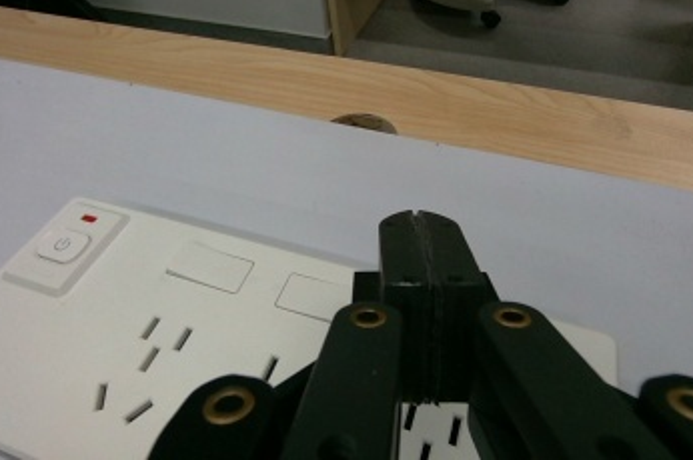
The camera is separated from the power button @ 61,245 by 16 cm.
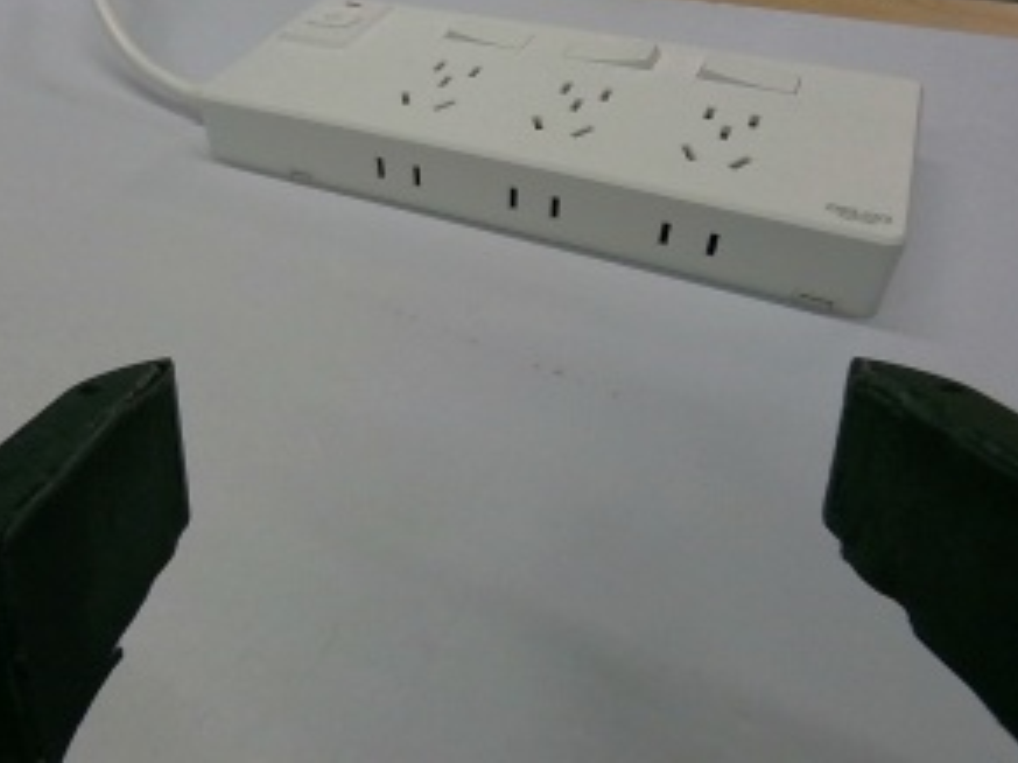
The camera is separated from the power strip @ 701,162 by 20 cm.
